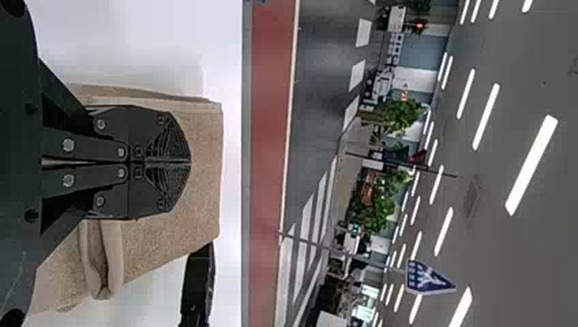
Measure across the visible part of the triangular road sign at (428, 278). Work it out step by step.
Real size ≈ 43.2 cm
Endpoints: (407, 276), (450, 281)
Apparent size = √((450 - 407)² + (281 - 276)²) = 43 px
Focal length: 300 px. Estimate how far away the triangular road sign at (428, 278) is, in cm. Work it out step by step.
Distance from the camera = focal length × real size / apparent size = 300 × 43.2 / 43 = 301.4 cm
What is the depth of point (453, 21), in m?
12.849
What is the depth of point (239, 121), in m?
0.490
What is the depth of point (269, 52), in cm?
254.8
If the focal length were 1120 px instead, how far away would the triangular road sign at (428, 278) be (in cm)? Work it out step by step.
Distance from the camera = focal length × real size / apparent size = 1120 × 43.2 / 43 = 1125.2 cm
